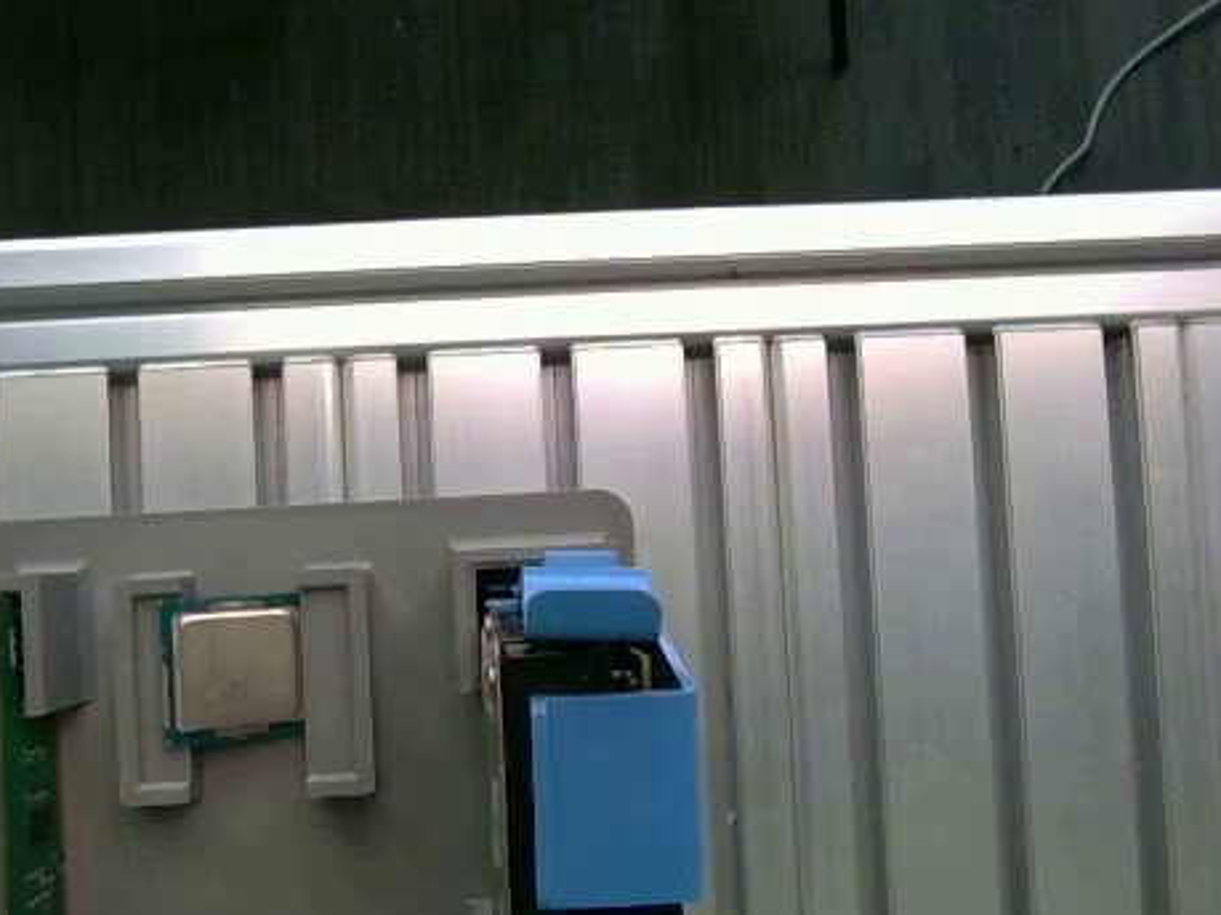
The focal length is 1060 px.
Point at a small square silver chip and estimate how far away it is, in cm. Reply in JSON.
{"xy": [238, 653], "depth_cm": 26.5}
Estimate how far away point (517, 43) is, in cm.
112.1
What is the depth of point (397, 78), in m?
1.114
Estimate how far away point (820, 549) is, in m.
0.288
